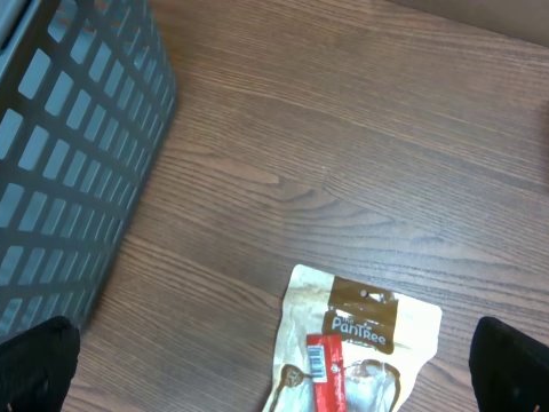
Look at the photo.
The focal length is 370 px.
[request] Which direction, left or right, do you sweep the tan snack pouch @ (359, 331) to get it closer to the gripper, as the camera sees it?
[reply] Left.
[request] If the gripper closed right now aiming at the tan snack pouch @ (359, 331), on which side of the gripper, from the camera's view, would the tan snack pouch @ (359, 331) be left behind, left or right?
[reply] Right.
